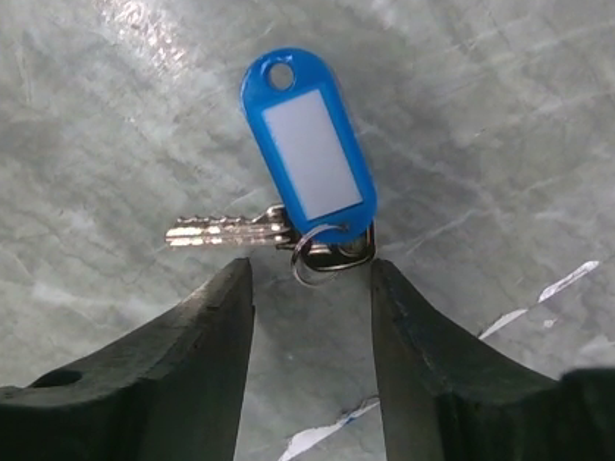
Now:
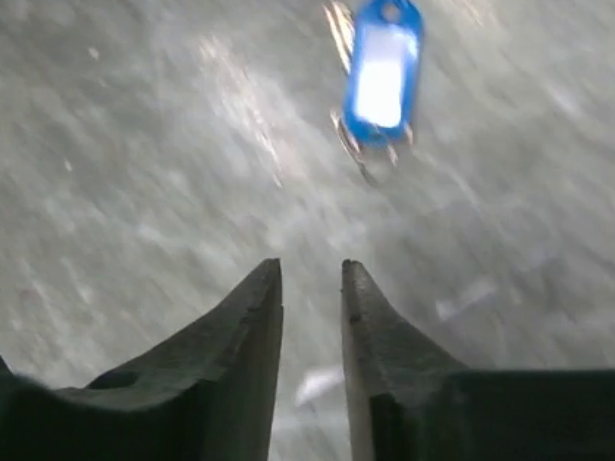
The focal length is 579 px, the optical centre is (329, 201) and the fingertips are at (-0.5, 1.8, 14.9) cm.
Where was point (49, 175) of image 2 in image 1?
out of view
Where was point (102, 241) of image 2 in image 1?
out of view
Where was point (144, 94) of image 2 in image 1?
[4, 102]
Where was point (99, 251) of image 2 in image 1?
out of view
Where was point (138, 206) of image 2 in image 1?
[25, 259]
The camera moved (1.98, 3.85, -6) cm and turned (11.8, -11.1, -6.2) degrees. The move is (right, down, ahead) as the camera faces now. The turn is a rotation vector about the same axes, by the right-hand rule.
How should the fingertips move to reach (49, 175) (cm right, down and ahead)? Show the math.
In image 1: out of view, so can't triangulate
Depth ≈ 22.5 cm
Right of the camera = (x - centre x) × depth / focal length = (49 - 329) × 22.5 / 579 = -10.9 cm
Down from the camera = (y - centre y) × depth / focal length = (175 - 201) × 22.5 / 579 = -1.0 cm
Offset = (right, down, depth) - fingertips = (-10.9, -1.0, 22.5) - (-0.5, 1.8, 14.9) = (-10.4, -2.8, 7.6) cm
Between the fingers? no
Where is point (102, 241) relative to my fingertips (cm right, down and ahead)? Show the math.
In image 1: out of view, so can't triangulate
Depth ≈ 22.4 cm
Right of the camera = (x - centre x) × depth / focal length = (102 - 329) × 22.4 / 579 = -8.8 cm
Down from the camera = (y - centre y) × depth / focal length = (241 - 201) × 22.4 / 579 = 1.5 cm
Offset = (right, down, depth) - fingertips = (-8.8, 1.5, 22.4) - (-0.5, 1.8, 14.9) = (-8.3, -0.3, 7.5) cm
Between the fingers? no
